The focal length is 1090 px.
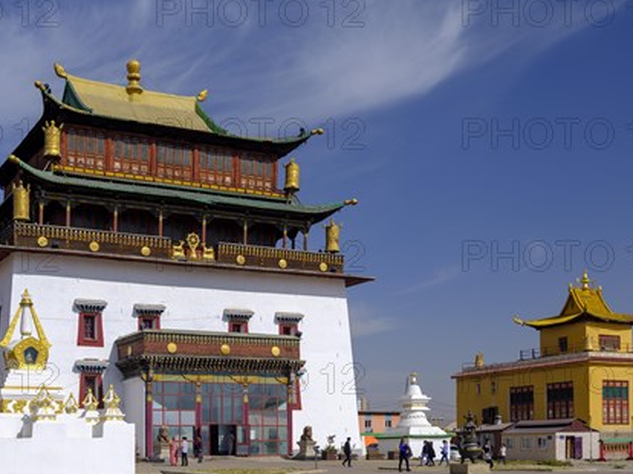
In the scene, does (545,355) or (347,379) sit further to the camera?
(545,355)

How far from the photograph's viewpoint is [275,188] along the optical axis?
5735cm

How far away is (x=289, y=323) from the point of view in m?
53.0

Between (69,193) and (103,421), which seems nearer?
(103,421)

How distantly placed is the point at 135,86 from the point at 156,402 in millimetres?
19485

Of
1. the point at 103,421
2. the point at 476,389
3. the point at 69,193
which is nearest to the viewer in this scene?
the point at 103,421

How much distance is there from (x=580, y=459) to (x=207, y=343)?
21.5 meters

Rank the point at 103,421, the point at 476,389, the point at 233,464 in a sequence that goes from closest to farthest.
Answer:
the point at 103,421, the point at 233,464, the point at 476,389

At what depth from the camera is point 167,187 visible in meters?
53.3

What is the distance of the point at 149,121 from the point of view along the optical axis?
5465 cm

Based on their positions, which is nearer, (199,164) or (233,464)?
(233,464)

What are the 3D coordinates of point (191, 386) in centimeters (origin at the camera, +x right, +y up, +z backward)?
(-524, -627, -4587)

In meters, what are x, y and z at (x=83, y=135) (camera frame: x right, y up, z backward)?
(-11.30, 4.92, -52.55)

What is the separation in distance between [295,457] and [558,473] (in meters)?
15.4

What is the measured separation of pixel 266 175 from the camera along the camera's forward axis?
57.4 metres

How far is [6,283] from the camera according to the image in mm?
48077

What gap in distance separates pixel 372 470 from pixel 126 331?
16728mm

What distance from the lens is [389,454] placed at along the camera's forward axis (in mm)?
47368

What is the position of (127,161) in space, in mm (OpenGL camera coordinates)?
(-9252, 3707, -53189)

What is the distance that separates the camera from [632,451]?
58266 mm

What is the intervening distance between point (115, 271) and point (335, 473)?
19.4 meters

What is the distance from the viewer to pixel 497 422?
67495mm

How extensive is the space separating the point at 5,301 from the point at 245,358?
10.9 m
